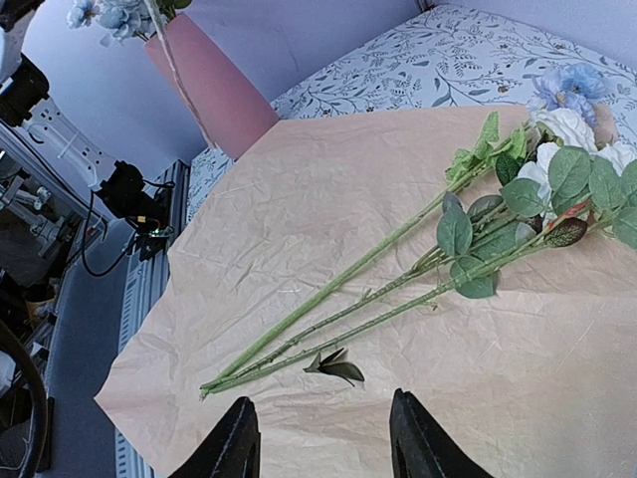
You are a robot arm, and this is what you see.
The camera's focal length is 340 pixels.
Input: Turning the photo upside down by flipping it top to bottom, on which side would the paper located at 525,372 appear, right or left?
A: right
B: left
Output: A: right
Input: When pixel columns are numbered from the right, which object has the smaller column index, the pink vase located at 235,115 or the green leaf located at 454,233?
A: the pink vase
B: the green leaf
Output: B: the green leaf
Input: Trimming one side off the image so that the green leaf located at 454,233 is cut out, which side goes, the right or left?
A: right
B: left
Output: A: right
